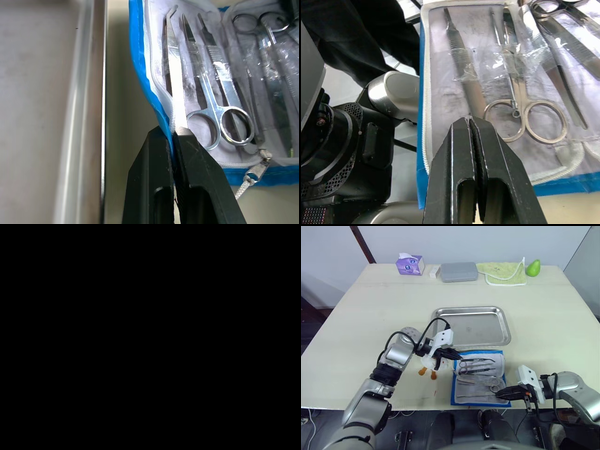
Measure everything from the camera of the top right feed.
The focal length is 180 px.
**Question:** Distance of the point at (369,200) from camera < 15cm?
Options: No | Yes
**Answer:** No

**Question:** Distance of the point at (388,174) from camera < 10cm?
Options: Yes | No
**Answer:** No

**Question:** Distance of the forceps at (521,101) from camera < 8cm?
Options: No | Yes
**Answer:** No

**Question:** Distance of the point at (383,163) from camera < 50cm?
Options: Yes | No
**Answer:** Yes

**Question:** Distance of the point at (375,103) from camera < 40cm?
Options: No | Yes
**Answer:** Yes

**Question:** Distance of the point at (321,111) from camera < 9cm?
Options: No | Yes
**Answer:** No

